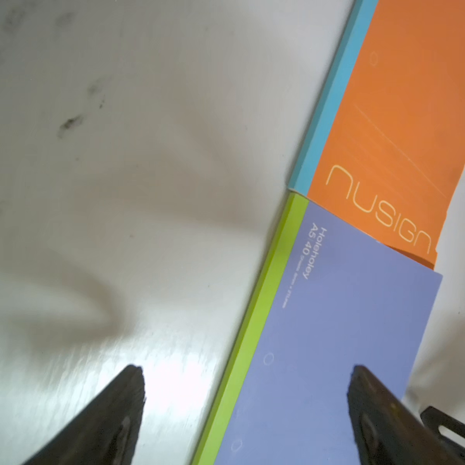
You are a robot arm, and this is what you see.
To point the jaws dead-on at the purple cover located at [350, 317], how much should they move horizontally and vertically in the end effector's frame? right: 0.068 m, down: 0.038 m
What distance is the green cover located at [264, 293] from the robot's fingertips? approx. 0.046 m
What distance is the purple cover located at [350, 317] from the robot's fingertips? approx. 0.103 m
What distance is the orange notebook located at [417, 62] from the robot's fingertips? approx. 0.200 m
